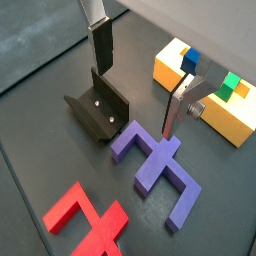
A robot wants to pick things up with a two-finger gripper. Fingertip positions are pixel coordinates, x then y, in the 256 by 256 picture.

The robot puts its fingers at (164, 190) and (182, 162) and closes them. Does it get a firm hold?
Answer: Yes

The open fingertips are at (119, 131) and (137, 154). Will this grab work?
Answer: Yes

